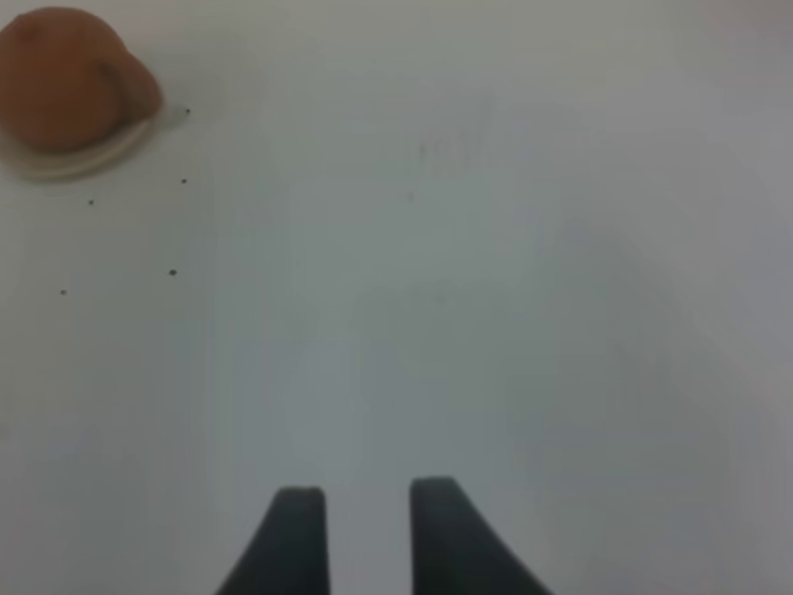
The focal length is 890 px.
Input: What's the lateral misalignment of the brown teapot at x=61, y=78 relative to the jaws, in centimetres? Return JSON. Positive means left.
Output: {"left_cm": 14.1}
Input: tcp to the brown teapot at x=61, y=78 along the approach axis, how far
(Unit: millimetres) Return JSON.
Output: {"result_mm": 418}
